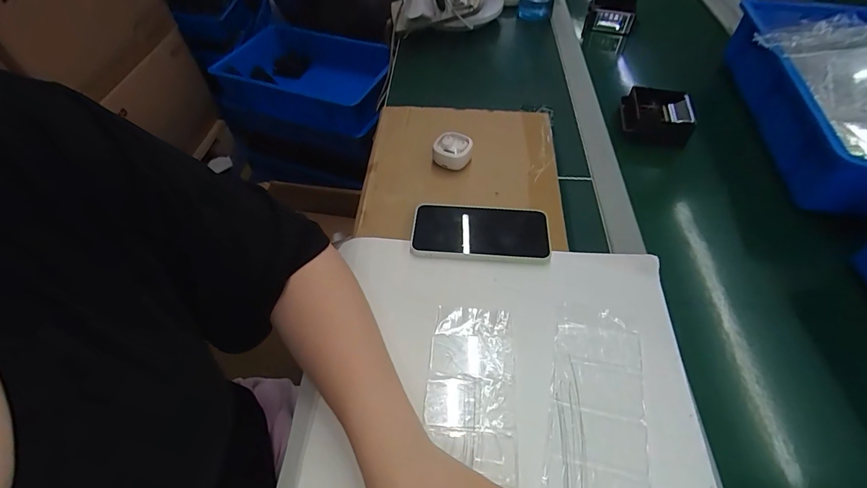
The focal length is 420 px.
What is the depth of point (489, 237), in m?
0.47
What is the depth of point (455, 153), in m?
0.54
